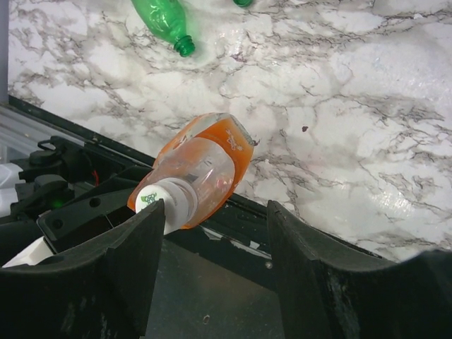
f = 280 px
<question>In a camera frame with z pointing forward, is the z-offset from the slim green bottle at pixel [164, 15] to the white cap at pixel [178, 194] negative or positive?
a) positive
b) negative</question>
<answer>b)</answer>
<question>If a flash went off at the camera, which object would its light reach first, the slim green bottle at pixel [164, 15] or the white cap at pixel [178, 194]?
a) the white cap
b) the slim green bottle</question>
<answer>a)</answer>
<question>Printed on a clear overhead transparency and flipped over, which side of the white cap at pixel [178, 194] would the marble show up on, right or left?
a) left
b) right</question>
<answer>a)</answer>
<question>Scrolling through this picture from its lower end, which of the marble or the slim green bottle at pixel [164, 15] do you come across first?
a) the marble
b) the slim green bottle</question>
<answer>a)</answer>
<question>If the slim green bottle at pixel [164, 15] shifted slightly left in the frame, would the horizontal distance between the slim green bottle at pixel [164, 15] and the marble shrink?
a) no
b) yes</question>
<answer>a)</answer>
<question>To touch the marble, would the camera have to travel farther than the orange bottle at pixel [201, 165] is from it?
a) no
b) yes</question>
<answer>b)</answer>
